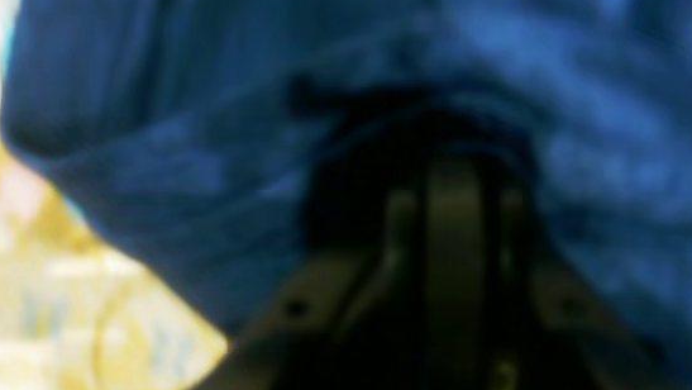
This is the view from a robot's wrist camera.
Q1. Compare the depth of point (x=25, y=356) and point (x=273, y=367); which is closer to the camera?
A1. point (x=273, y=367)

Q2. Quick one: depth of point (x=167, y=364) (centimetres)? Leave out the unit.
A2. 16

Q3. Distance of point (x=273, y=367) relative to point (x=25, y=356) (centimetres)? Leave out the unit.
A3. 10

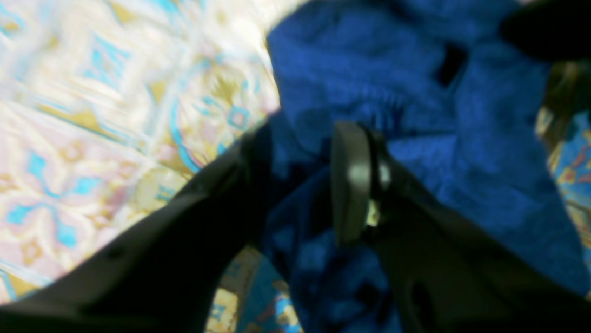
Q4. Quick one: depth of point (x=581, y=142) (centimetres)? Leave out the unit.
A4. 20

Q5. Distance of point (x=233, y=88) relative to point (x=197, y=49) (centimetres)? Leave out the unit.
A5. 3

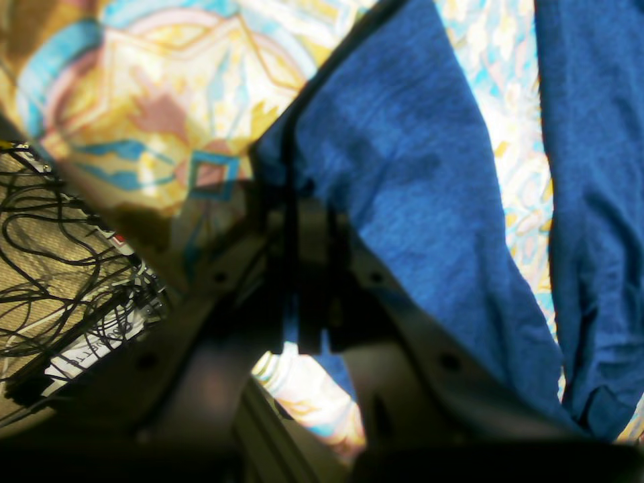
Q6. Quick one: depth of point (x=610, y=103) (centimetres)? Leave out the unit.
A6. 22

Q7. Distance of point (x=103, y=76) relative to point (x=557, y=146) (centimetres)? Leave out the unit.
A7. 21

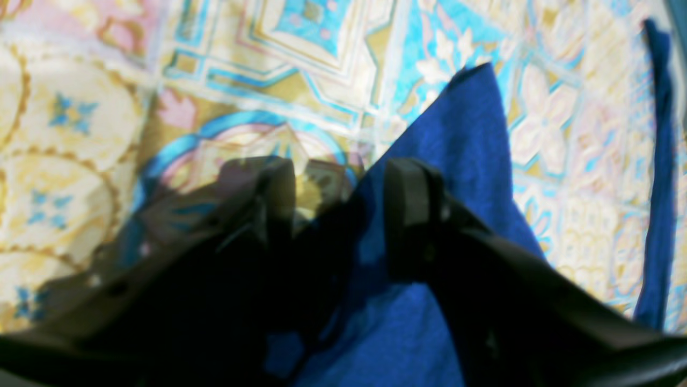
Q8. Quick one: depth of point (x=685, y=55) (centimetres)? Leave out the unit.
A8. 31

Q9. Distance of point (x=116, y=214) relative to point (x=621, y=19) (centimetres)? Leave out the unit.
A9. 37

